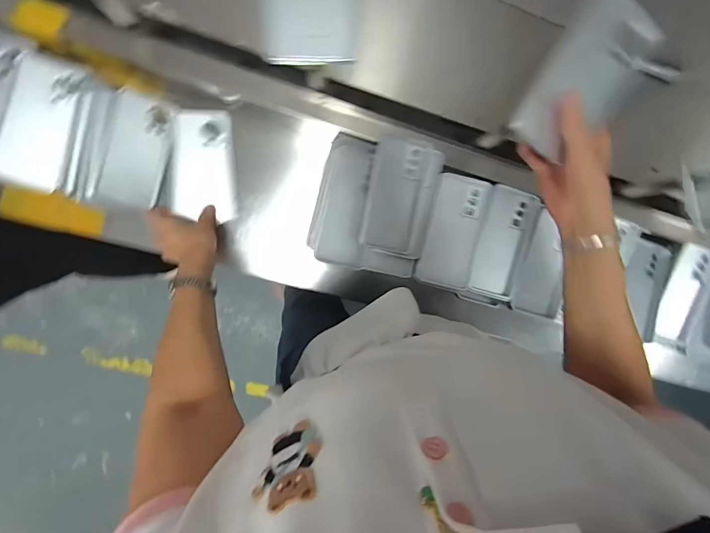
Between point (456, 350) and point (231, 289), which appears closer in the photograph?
point (456, 350)

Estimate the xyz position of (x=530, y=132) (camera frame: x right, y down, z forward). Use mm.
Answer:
(188, -142, 396)

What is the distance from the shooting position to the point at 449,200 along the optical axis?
1.856 ft

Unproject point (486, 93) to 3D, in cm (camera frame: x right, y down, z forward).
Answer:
(21.6, -28.1, 61.1)

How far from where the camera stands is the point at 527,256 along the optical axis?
0.590 metres

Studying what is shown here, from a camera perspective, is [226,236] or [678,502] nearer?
[678,502]

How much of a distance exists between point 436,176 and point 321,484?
0.446m

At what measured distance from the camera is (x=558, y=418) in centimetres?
23.8

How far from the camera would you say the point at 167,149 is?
2.043 feet

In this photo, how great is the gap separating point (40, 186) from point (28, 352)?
3.567 feet

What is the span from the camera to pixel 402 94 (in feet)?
2.239

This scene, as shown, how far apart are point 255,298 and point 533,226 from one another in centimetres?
105.3

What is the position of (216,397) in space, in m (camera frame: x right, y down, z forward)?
(-0.132, 0.128, 0.400)

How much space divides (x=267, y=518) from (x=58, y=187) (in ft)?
1.843

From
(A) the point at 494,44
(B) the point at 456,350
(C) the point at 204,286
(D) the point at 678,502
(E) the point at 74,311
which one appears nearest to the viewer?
(D) the point at 678,502

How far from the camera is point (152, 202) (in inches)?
24.64

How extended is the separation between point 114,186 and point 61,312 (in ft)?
3.288

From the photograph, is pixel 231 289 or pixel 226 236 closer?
pixel 226 236

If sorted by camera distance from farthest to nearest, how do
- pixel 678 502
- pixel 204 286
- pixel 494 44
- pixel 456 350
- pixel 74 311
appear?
pixel 74 311
pixel 494 44
pixel 204 286
pixel 456 350
pixel 678 502

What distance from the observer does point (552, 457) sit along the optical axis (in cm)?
21.2

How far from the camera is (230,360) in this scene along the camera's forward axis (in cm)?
134.3

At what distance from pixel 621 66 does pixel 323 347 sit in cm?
45.1

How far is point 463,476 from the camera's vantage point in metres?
0.206
